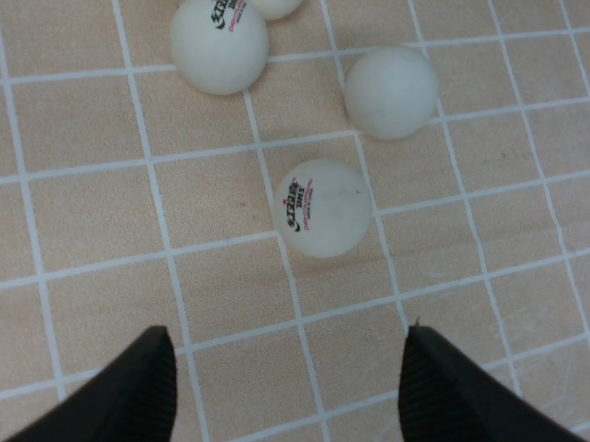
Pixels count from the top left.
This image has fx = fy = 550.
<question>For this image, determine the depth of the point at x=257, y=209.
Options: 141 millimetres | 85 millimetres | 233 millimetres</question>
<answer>233 millimetres</answer>
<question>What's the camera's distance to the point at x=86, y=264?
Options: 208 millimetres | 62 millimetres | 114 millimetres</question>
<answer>208 millimetres</answer>
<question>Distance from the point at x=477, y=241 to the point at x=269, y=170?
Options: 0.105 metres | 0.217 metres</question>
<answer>0.105 metres</answer>
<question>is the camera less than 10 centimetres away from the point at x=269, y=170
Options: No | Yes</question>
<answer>No</answer>
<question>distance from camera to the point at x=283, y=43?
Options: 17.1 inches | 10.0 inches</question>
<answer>10.0 inches</answer>
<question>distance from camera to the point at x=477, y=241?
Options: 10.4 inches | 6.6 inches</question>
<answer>10.4 inches</answer>
